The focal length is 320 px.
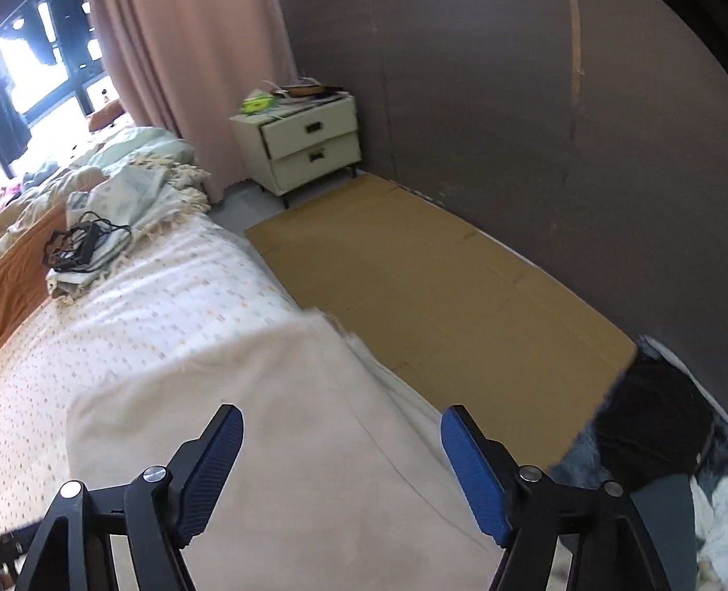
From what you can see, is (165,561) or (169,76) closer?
(165,561)

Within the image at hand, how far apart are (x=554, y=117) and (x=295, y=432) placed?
1.02m

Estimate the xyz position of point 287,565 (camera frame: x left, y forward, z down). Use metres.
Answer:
(0.041, 0.132, 0.150)

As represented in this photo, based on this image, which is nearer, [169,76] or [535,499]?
[535,499]

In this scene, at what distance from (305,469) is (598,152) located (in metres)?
1.01

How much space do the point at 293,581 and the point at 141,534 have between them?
0.448 ft

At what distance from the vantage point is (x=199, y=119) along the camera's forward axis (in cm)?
115.7

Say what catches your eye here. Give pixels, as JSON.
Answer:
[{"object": "fringed blanket", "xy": [137, 193]}, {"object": "cream nightstand", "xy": [310, 140]}]

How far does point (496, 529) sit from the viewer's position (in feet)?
0.20

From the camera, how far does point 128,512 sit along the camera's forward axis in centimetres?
4.6

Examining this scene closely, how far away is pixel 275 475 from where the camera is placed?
0.18m

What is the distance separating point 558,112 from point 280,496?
1.06 m

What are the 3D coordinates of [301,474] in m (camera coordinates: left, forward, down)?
(0.038, 0.178, 0.111)

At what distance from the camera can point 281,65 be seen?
128.7 centimetres

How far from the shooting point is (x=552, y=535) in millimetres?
46

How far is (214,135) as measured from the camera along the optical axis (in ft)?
4.06

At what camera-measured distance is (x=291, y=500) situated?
16.5 cm

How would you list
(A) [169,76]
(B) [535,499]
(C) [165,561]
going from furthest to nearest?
1. (A) [169,76]
2. (B) [535,499]
3. (C) [165,561]
